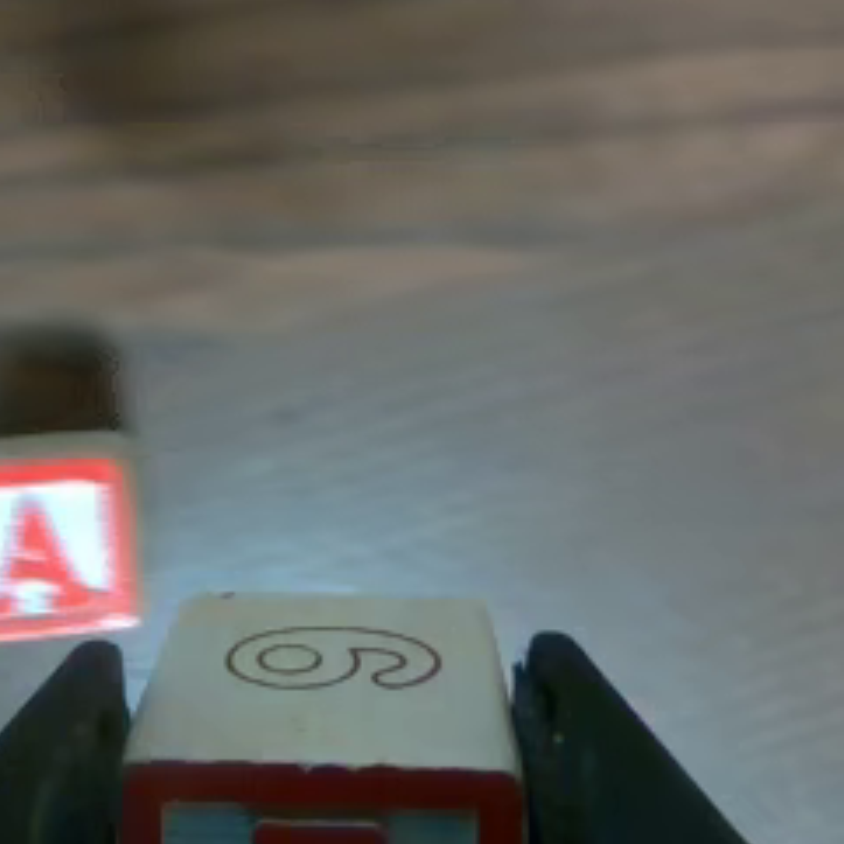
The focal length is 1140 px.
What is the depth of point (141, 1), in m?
0.21
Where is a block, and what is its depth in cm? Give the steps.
Pixel: (327, 779)
Edges: (124, 765), (516, 765)
Apparent size = 516 - 124 = 392 px
Real size ≈ 2.7 cm
Depth = focal length * real size / apparent size = 1140 * 2.7 / 392 = 7.9 cm
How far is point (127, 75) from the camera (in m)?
0.21
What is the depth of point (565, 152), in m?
0.22
